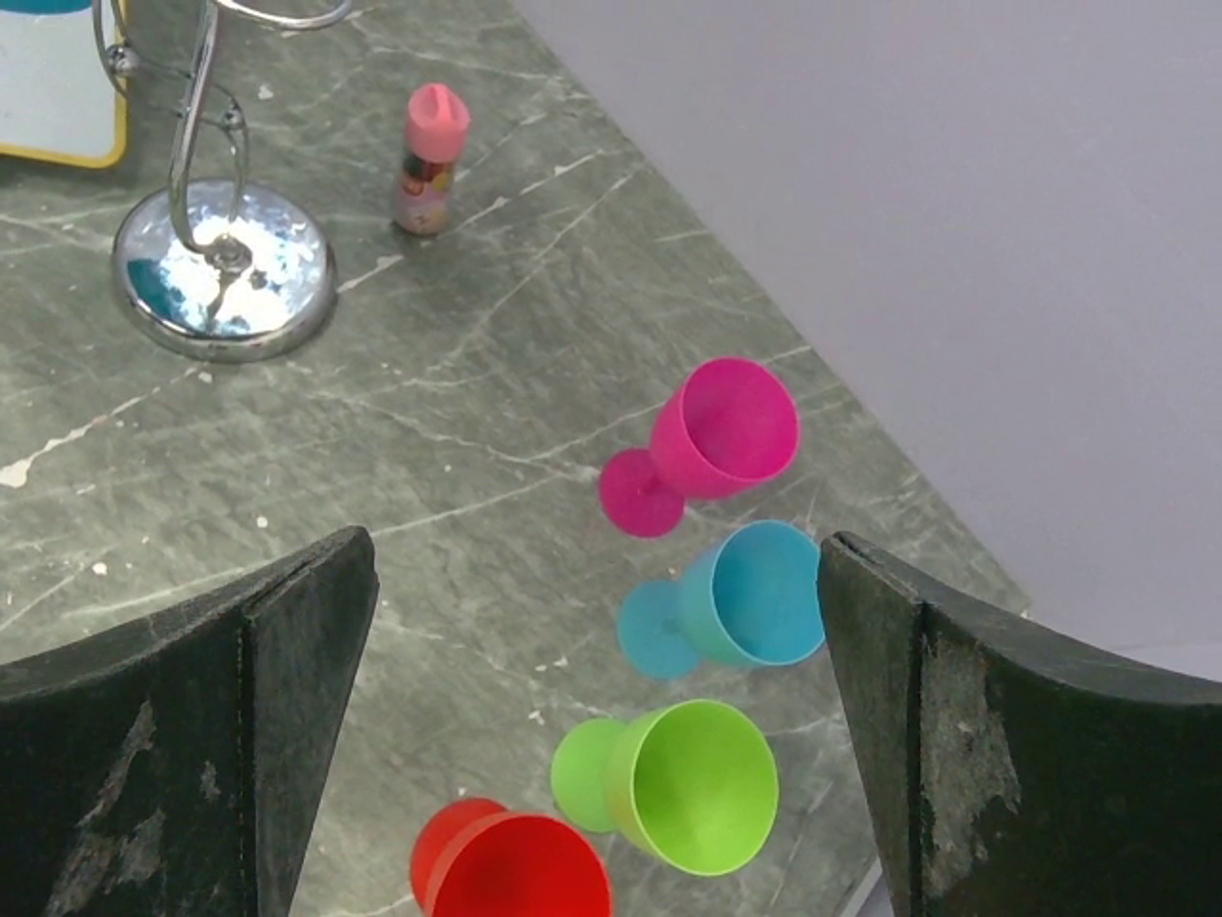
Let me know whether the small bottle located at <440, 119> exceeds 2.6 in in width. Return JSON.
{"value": false}
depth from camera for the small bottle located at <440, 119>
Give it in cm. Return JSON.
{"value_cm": 50.6}
